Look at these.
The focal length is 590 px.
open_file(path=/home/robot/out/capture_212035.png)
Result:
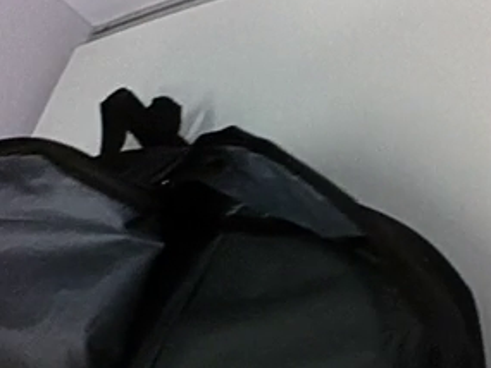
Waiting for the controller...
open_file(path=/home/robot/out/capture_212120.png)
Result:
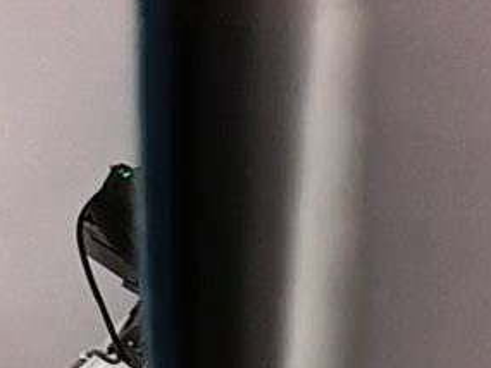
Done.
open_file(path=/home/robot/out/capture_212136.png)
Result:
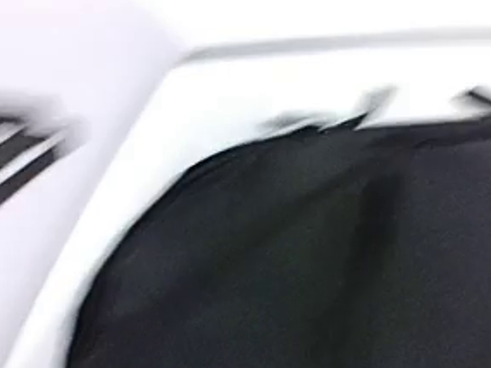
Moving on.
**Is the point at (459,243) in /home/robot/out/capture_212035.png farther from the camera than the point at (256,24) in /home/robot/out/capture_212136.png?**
no

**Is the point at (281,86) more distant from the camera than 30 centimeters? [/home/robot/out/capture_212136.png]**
yes

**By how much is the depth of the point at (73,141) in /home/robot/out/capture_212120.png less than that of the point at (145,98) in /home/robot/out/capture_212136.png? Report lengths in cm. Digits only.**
10.7

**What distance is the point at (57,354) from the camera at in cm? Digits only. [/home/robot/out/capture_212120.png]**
72.7

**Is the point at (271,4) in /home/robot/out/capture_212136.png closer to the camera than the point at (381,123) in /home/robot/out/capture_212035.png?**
no

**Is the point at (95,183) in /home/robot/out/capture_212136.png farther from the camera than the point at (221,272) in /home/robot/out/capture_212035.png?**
yes

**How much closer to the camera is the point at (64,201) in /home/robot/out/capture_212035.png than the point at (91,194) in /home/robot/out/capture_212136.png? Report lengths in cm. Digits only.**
42.3

